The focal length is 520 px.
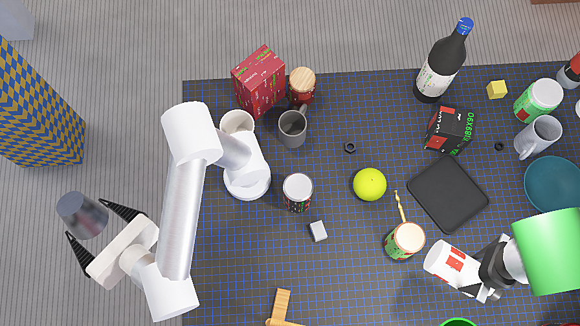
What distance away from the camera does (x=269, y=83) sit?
118.6 centimetres

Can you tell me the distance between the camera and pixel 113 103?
2.087 metres

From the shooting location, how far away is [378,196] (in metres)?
1.190

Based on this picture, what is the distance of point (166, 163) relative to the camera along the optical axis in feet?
6.597

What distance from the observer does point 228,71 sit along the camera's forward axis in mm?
2132

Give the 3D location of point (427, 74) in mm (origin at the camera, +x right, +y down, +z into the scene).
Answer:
(316, -203, 1206)

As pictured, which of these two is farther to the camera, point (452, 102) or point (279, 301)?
point (452, 102)

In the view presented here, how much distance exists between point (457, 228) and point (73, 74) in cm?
164.3

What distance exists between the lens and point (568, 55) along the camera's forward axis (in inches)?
85.09

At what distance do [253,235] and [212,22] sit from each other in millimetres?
1269

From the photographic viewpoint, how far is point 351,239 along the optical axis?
121.0 cm

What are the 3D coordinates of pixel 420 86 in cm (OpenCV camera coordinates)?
(31.5, -18.5, 126.6)

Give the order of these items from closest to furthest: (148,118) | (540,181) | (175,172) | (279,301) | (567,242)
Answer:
(567,242) < (175,172) < (279,301) < (540,181) < (148,118)

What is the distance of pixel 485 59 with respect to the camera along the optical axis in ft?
7.070

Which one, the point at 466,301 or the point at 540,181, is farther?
the point at 540,181

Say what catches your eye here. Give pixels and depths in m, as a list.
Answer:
- mug [532, 141]: 1.201 m
- block [496, 89]: 1.291 m
- tray [448, 194]: 1.241 m

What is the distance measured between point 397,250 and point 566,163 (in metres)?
0.473

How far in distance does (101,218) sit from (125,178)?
94.0cm
